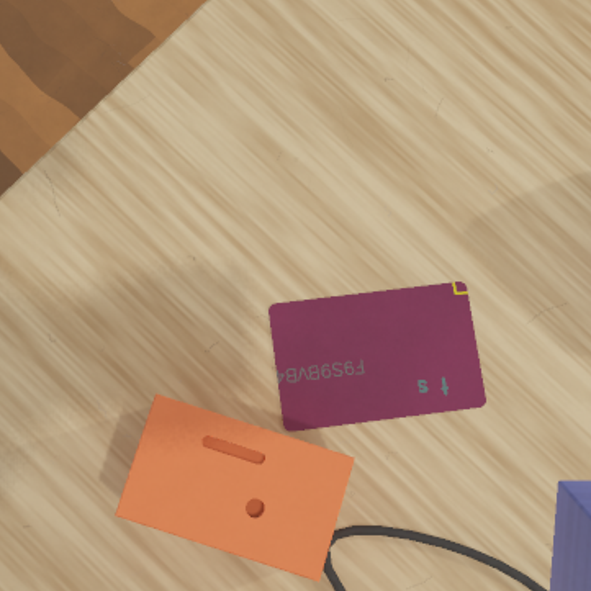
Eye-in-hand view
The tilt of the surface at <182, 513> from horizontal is 0°.
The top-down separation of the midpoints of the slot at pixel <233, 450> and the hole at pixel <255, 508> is 2.1 cm.
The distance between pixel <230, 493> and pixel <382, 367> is 10.1 cm.
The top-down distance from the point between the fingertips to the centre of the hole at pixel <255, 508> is 1.6 cm.
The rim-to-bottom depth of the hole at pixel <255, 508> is 0.6 cm.
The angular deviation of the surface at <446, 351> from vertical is 90°.
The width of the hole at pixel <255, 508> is 0.7 cm.
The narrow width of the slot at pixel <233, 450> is 0.4 cm.
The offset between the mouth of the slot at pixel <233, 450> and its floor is 0.3 cm.
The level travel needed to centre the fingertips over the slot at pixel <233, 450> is 1.6 cm.
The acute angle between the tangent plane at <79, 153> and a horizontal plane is 0°.
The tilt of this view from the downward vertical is 11°.
